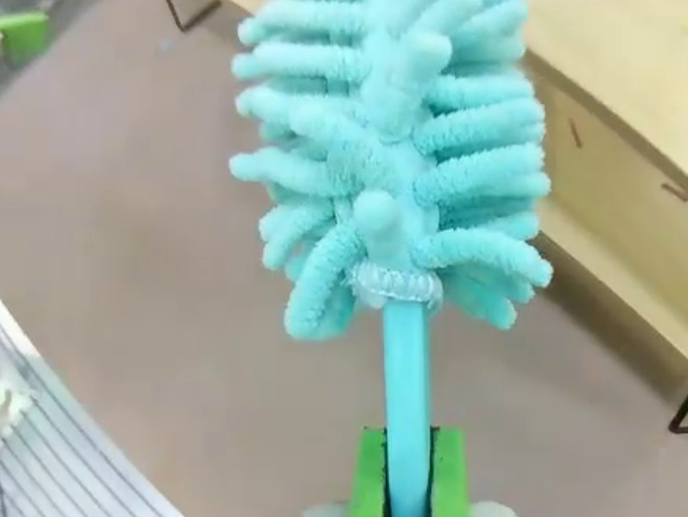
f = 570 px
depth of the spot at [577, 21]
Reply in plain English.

It's 30.6 cm away.

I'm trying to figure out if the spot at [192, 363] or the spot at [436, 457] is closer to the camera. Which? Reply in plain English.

That's the spot at [436, 457].

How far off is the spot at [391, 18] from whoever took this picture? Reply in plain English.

Somewhere near 11.0 cm.

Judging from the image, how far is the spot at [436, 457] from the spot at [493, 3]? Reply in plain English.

Just about 9.9 cm.

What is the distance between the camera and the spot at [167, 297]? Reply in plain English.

63.5 cm, roughly.

